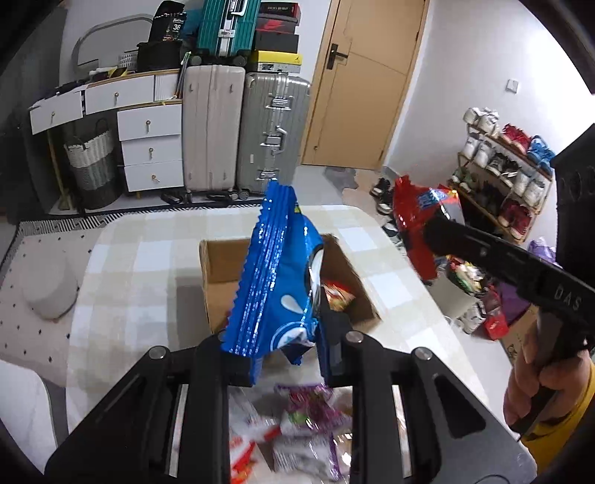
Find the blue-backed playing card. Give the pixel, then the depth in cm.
No blue-backed playing card in this image
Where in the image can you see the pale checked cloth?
(149, 261)
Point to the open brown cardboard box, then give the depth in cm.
(219, 261), 35.1 centimeters
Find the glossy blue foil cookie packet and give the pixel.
(277, 283)
